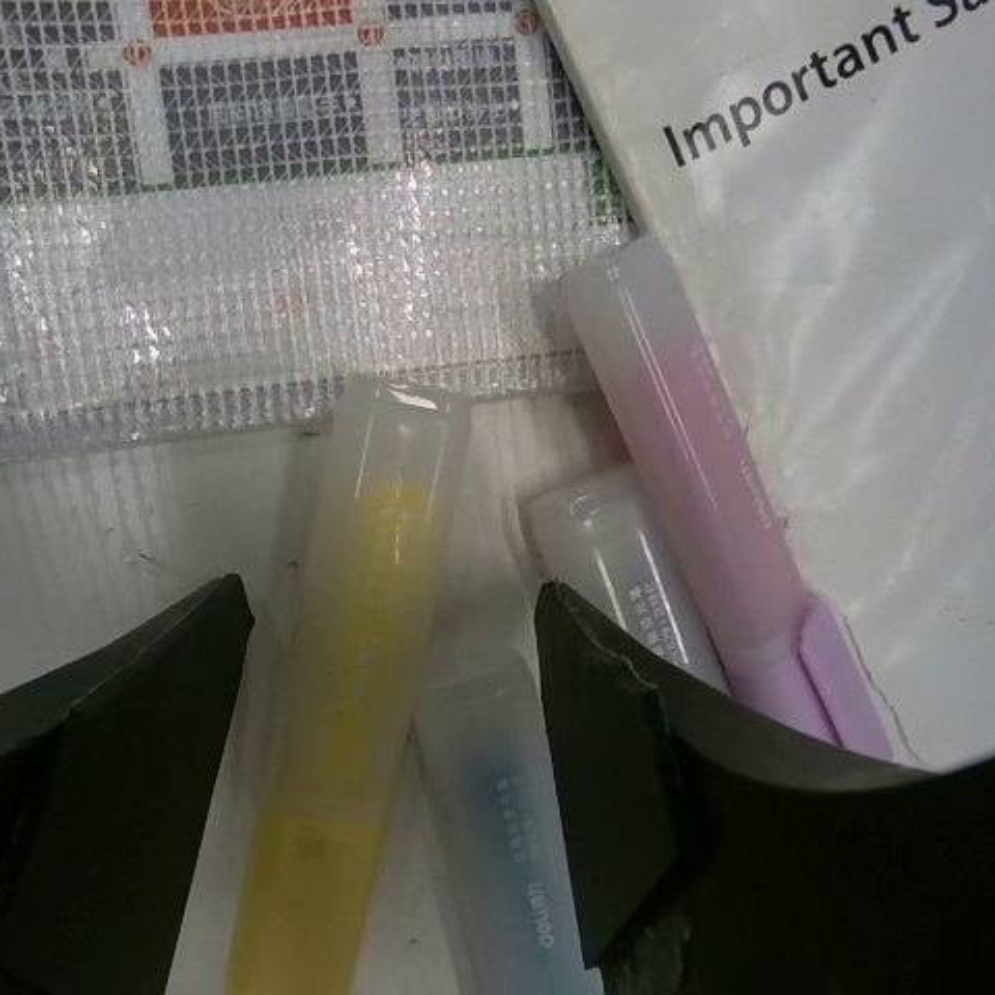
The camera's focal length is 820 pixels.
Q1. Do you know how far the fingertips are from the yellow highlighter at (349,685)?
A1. 1.9 cm.

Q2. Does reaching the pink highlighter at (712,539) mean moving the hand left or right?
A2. Right.

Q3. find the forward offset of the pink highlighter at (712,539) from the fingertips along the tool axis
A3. 0.7 cm.

